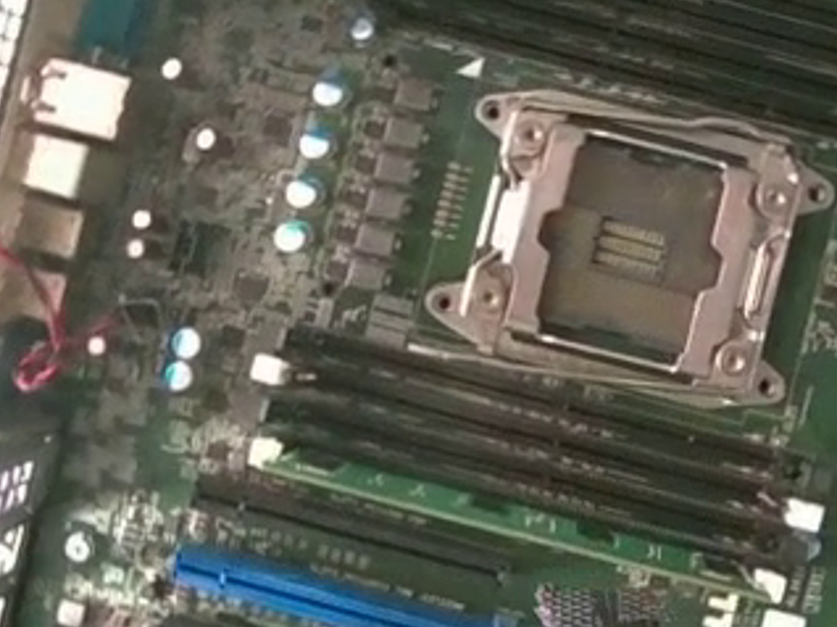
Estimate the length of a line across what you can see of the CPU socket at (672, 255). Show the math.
Actual span ≈ 8.4 cm
Endpoints: (489, 210), (777, 282)
Apparent span = √((777 - 489)² + (282 - 210)²) = 297 px
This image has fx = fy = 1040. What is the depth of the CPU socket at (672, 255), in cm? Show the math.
Distance from the camera = focal length · actual span / apparent span = 1040 · 8.4 / 297 = 29.4 cm
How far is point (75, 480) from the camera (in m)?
0.30
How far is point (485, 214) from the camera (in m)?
0.29
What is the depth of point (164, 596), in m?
0.30
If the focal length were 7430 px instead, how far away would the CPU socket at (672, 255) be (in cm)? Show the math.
Distance from the camera = focal length · actual span / apparent span = 7430 · 8.4 / 297 = 210.1 cm
